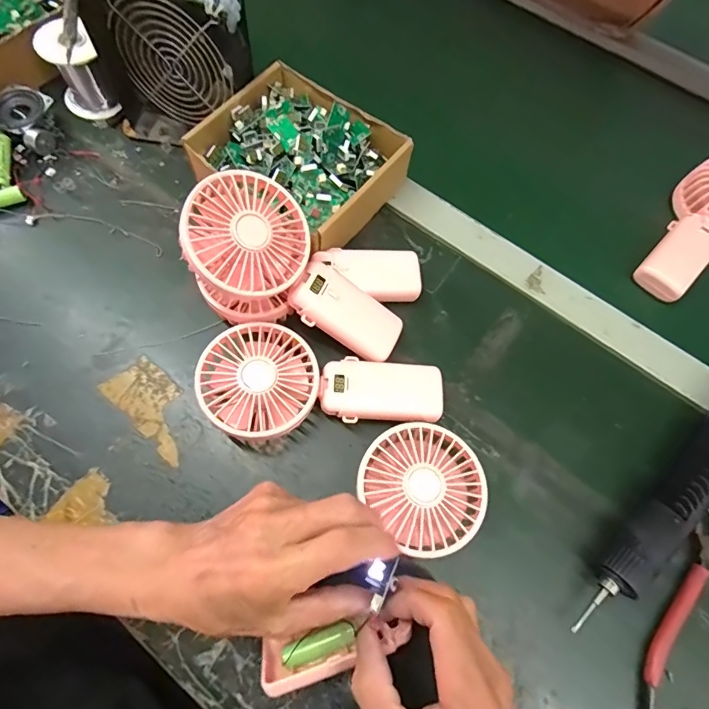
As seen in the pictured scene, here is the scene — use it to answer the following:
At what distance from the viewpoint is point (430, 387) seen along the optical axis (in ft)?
1.14

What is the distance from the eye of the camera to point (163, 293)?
1.292 feet

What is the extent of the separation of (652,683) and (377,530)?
227mm

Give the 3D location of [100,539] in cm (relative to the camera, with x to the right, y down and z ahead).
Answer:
(-15.6, 11.4, 27.0)

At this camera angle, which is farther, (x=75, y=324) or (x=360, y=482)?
(x=75, y=324)

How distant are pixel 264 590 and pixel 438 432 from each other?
6.15 inches

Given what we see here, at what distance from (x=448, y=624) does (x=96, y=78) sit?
1.819ft

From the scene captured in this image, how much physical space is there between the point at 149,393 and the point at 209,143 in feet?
0.77

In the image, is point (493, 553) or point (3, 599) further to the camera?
point (493, 553)

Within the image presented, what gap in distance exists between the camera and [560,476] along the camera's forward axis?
35.1 cm

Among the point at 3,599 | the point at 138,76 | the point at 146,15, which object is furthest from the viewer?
the point at 138,76

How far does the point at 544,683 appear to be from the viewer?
0.30 metres

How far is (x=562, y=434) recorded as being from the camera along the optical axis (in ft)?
1.21

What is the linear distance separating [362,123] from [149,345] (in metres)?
0.28

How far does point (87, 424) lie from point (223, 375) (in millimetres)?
120

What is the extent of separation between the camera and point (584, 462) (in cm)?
35.6

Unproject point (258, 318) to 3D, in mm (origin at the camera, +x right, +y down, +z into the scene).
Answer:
(-75, -28, 347)

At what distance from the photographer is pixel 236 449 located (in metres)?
0.34

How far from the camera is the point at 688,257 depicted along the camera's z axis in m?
0.42

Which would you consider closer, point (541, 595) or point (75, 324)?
point (541, 595)

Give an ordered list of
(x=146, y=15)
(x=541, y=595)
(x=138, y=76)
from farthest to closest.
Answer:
(x=138, y=76)
(x=146, y=15)
(x=541, y=595)

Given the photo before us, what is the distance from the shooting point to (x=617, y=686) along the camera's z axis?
30.0 cm

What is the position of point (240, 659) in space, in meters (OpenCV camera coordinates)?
(-0.076, 0.204, 0.293)
